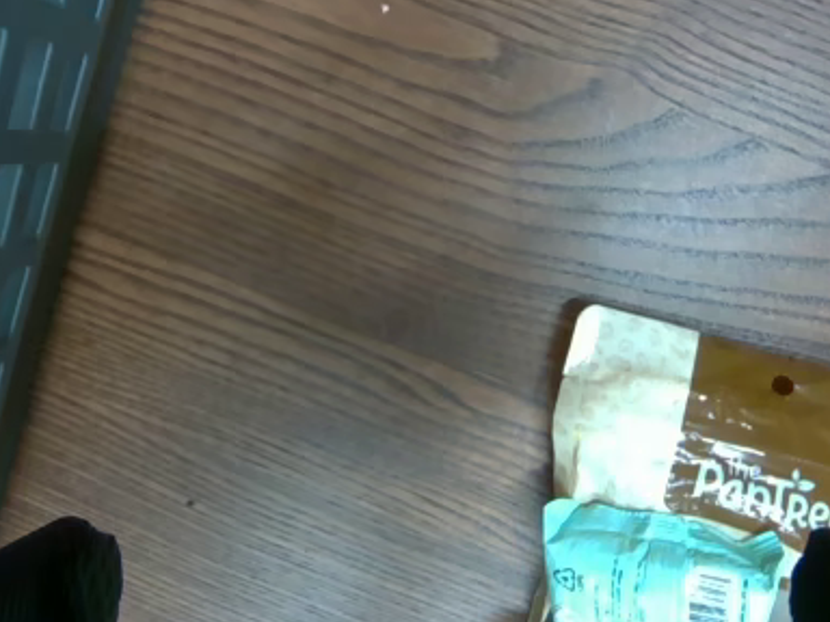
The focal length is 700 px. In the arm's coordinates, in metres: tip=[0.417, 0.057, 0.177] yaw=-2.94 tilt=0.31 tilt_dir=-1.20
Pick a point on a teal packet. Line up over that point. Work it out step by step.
Teal packet: at (662, 584)
Going straight down, the gripper lands at: (468, 329)
Offset right in the image ~ 0.068 m
Offset up in the image ~ -0.078 m
Image right, in the arm's axes = (cos(yaw), sin(yaw)) = (cos(-2.94), sin(-2.94)) = (-0.980, -0.200)
Image up, in the arm's axes = (-sin(yaw), cos(yaw)) = (0.200, -0.980)
Move = offset right * image right + offset up * image up = 0.068 * (-0.980, -0.200) + (-0.078) * (0.200, -0.980) = (-0.082, 0.063) m
Target = tip + move = (0.417, 0.057) + (-0.082, 0.063) = (0.335, 0.120) m
Distance to move = sqrt((-0.082)**2 + 0.063**2) = 0.103 m
Lined up already (within 0.02 m)? 0.103 >= 0.02, so no
